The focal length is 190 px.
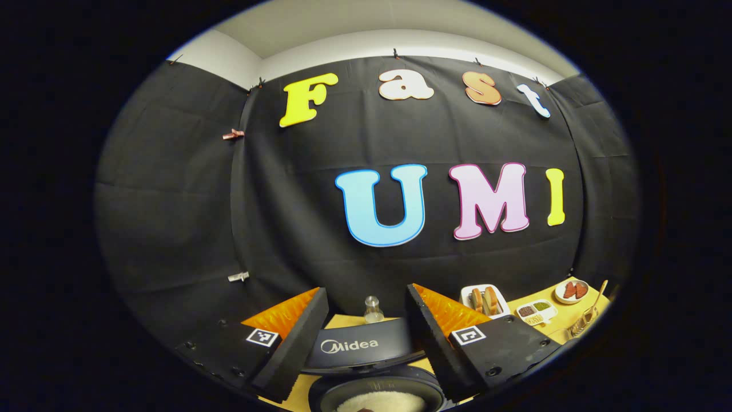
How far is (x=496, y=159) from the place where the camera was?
537 millimetres

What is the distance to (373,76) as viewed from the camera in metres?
0.627

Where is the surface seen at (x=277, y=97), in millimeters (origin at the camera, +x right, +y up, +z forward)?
(-477, 698, 728)

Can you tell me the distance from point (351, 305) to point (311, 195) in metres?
0.521

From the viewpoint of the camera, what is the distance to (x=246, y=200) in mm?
724

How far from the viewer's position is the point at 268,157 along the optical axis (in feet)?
2.365

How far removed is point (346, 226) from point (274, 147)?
0.533 metres

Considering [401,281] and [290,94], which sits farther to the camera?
[290,94]

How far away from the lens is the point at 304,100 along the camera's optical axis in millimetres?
689

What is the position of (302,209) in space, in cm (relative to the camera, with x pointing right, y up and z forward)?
(-24.7, 0.7, 68.6)

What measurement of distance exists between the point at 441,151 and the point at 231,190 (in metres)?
0.928

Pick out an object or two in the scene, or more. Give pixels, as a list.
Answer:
- rice cooker (377, 394)

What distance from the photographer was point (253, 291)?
0.658 meters

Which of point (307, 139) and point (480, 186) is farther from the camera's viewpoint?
point (307, 139)

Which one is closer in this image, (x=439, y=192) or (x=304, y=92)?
(x=439, y=192)

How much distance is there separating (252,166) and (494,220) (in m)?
1.070

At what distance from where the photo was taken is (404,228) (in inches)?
24.50

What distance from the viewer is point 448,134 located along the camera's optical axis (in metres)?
0.579
